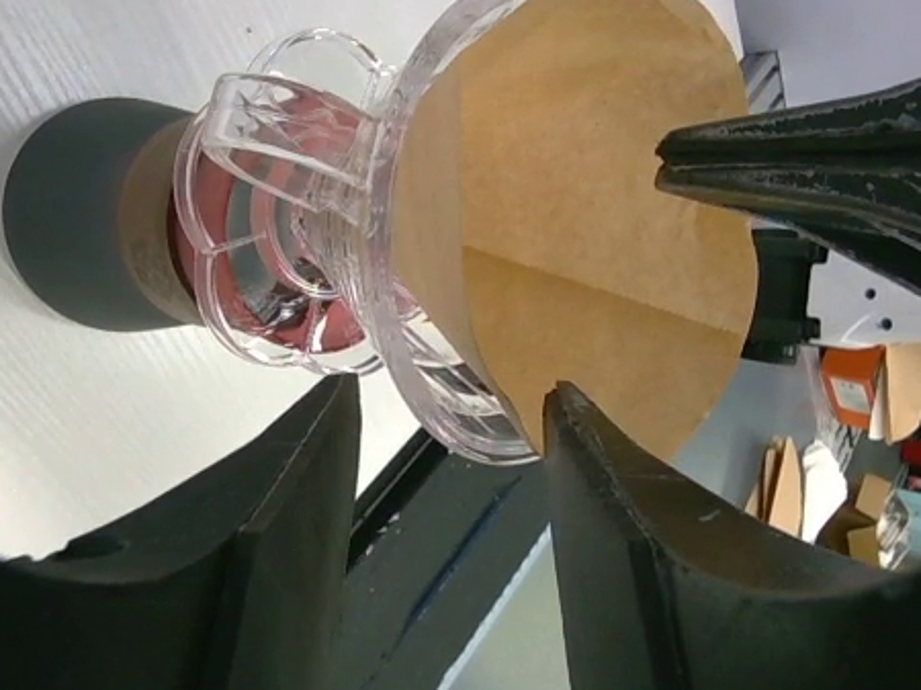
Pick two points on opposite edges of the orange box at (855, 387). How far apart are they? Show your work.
True size ≈ 5.5 cm
Edges: (825, 387), (876, 387)
Apparent size = 876 − 825 = 51 px
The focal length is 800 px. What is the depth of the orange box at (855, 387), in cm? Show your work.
Depth = focal length × true size ÷ apparent size = 800 × 5.5 ÷ 51 = 86.3 cm
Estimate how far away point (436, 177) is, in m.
0.143
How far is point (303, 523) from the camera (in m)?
0.107
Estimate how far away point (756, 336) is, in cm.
49.5
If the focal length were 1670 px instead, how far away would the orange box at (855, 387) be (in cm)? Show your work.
Depth = focal length × true size ÷ apparent size = 1670 × 5.5 ÷ 51 = 180.1 cm
